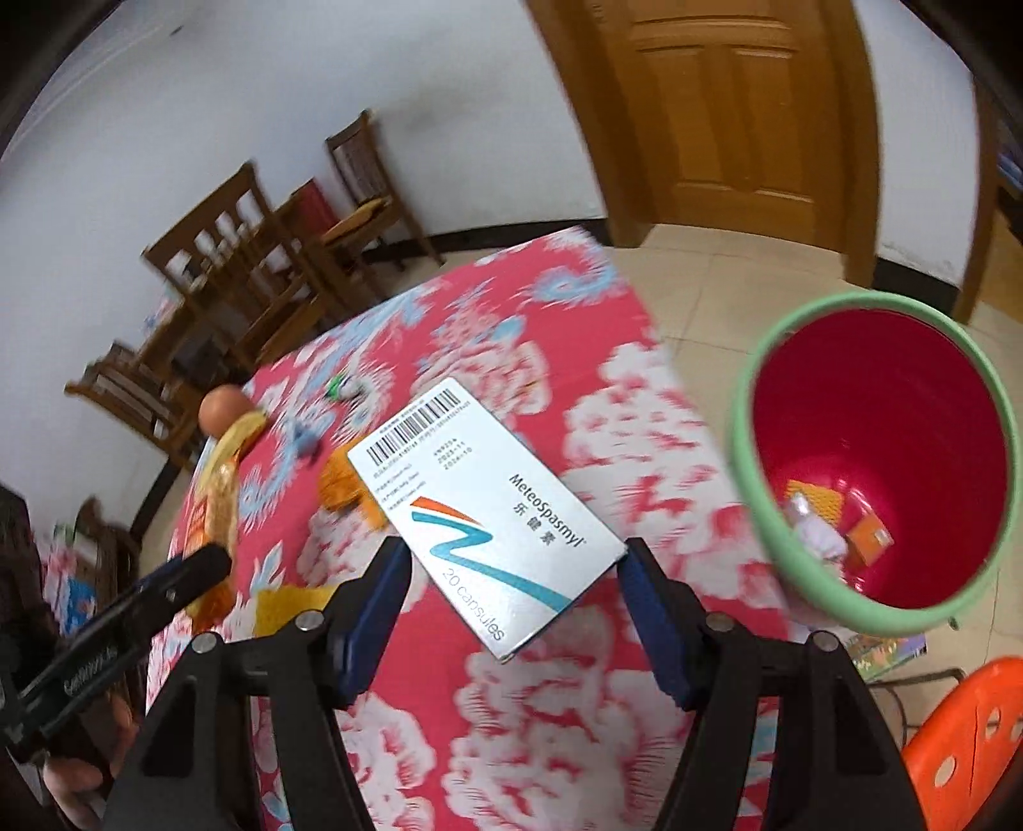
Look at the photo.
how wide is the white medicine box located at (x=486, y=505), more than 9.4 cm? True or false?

False.

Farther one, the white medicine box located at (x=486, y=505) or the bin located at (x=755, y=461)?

The bin.

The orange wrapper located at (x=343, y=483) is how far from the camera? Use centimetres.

24.3 cm.

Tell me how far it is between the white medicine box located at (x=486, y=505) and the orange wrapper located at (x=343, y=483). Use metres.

0.167 m.

